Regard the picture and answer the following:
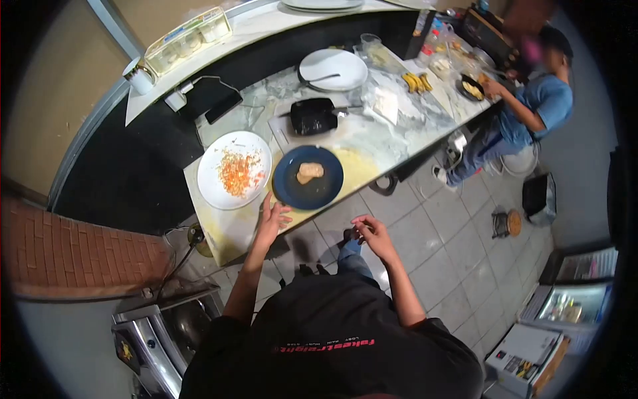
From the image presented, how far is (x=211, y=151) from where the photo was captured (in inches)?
25.69

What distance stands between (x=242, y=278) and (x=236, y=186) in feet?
0.990

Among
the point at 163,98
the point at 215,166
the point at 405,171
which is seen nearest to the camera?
the point at 163,98

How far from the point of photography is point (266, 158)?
633 mm

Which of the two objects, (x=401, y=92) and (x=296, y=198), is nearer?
(x=296, y=198)

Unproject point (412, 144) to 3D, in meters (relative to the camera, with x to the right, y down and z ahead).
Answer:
(0.355, -0.194, 0.645)

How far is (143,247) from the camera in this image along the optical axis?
1.103m

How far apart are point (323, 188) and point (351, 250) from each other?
1.736 feet

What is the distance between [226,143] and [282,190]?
0.274 m

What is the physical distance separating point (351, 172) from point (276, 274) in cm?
111.7

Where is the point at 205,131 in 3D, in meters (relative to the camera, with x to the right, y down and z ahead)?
(-0.427, -0.269, 0.702)

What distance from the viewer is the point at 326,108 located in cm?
62.6

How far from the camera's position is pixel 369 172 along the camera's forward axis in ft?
2.040

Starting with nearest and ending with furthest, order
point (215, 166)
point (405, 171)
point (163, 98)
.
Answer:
point (163, 98)
point (215, 166)
point (405, 171)

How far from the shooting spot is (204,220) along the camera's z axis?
2.026 ft

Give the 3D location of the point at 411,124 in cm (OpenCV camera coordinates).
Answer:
(37.0, -27.8, 66.4)

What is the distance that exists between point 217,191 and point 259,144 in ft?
0.675

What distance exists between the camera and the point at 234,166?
61.9 centimetres

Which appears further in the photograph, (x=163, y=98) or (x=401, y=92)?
(x=401, y=92)

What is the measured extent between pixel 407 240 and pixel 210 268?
151.9 centimetres

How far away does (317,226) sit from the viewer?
1.494 meters

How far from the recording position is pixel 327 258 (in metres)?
1.452

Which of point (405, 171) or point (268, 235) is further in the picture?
point (405, 171)
